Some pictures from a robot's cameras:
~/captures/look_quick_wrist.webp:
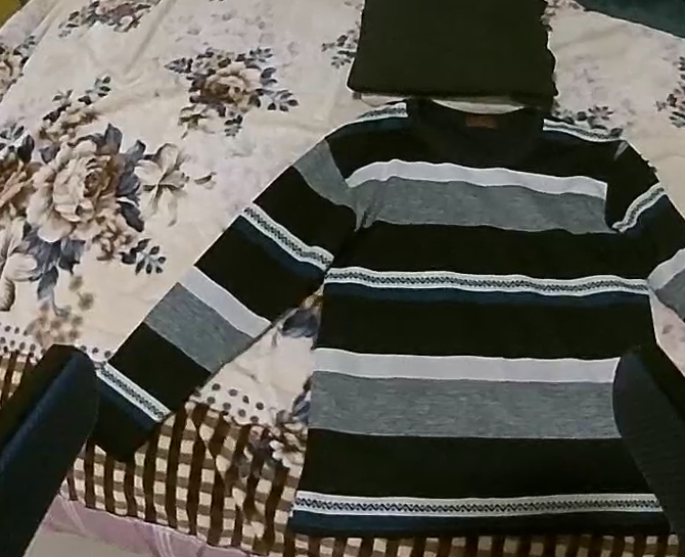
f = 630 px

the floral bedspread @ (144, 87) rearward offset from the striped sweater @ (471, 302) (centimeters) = 19.9
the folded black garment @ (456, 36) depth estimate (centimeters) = 91.0
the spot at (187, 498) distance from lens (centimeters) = 70.2
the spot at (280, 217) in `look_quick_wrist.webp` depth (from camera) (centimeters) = 84.3
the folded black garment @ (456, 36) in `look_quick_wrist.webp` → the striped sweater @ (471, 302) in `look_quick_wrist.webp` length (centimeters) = 42.8
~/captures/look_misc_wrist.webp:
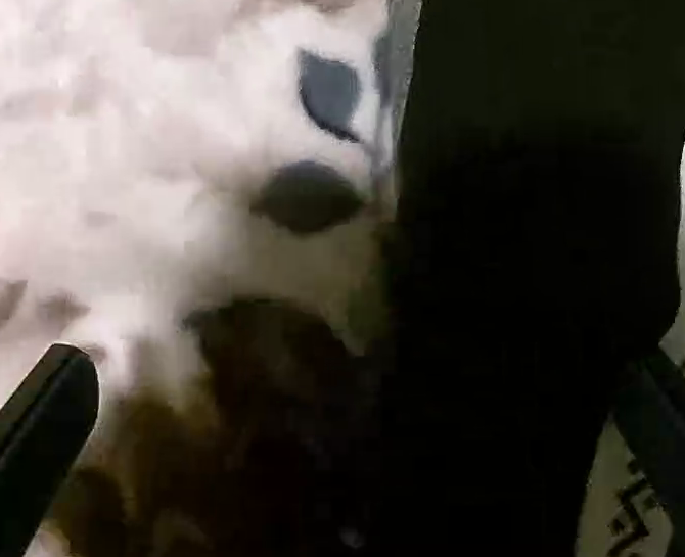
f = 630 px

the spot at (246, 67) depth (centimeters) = 15.0
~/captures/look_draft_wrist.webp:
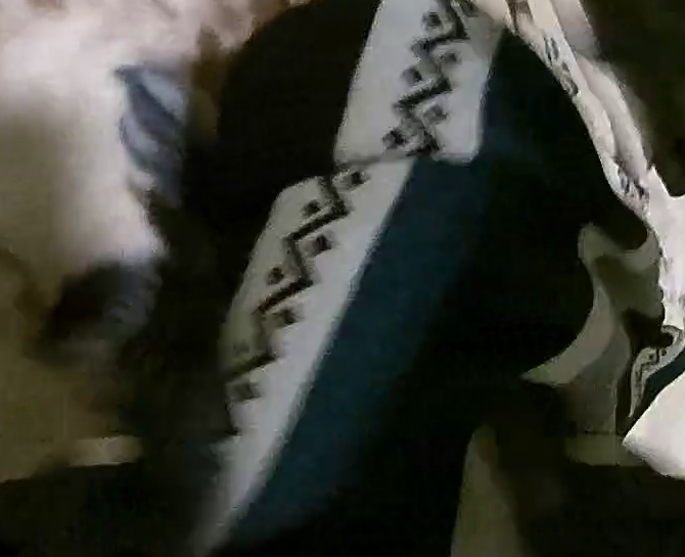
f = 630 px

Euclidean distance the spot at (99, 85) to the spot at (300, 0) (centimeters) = 8.3
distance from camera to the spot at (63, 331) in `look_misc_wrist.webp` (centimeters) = 13.1
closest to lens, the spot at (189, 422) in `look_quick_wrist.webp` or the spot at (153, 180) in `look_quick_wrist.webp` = spot at (189, 422) in `look_quick_wrist.webp`
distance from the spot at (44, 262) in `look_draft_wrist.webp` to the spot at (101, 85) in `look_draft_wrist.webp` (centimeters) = 4.6
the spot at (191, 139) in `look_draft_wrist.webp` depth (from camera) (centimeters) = 16.2
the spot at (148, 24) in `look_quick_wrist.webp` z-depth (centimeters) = 104.3
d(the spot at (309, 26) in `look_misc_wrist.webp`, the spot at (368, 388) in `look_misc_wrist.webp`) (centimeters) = 9.2
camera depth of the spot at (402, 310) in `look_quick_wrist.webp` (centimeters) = 77.7
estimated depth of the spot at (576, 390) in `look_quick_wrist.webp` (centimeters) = 71.7
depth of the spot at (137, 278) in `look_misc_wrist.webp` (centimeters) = 13.6
